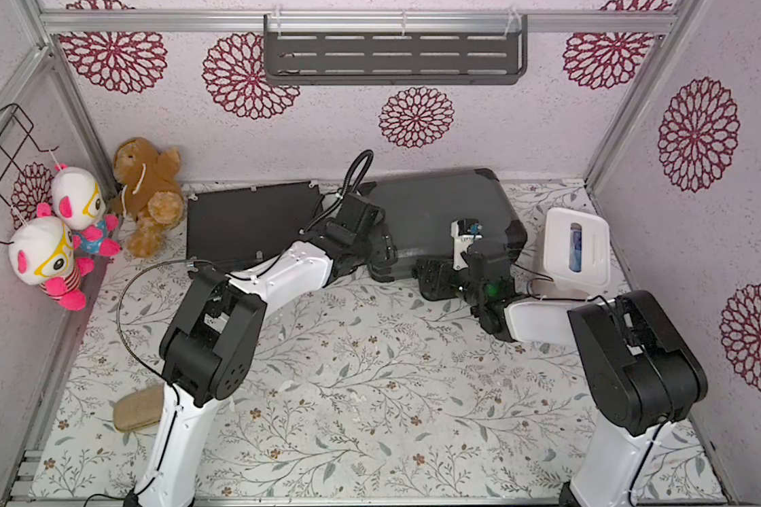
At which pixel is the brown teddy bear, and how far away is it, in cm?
(148, 177), 111.8 cm
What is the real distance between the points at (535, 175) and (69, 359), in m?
1.135
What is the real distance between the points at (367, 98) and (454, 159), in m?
0.282
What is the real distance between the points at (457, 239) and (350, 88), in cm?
40.7
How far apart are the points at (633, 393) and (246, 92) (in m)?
0.889
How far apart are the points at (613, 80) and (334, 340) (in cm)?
80.3
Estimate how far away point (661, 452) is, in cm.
84.4
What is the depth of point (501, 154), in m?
1.236
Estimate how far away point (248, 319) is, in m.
0.557
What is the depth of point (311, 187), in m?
1.152
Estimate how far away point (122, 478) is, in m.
0.818
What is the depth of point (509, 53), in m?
0.955
